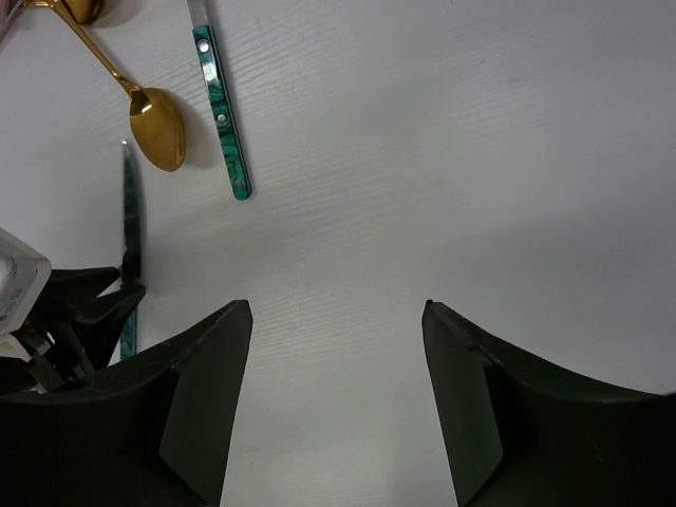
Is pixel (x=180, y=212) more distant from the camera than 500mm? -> no
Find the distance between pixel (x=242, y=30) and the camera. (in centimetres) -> 26.9
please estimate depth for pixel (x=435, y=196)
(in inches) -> 10.9
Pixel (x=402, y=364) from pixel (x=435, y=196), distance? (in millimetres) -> 133
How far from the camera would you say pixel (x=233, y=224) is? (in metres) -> 0.314
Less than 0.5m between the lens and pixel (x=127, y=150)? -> yes
